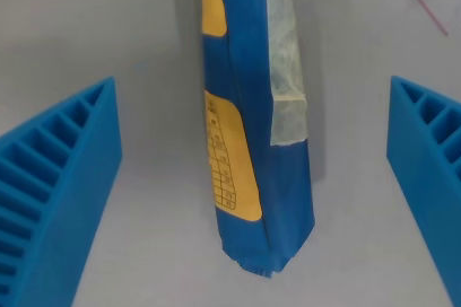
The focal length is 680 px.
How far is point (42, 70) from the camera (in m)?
0.252
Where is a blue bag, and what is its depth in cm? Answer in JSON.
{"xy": [255, 106], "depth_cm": 22.2}
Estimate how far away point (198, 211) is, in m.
0.278
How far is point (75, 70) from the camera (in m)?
0.252
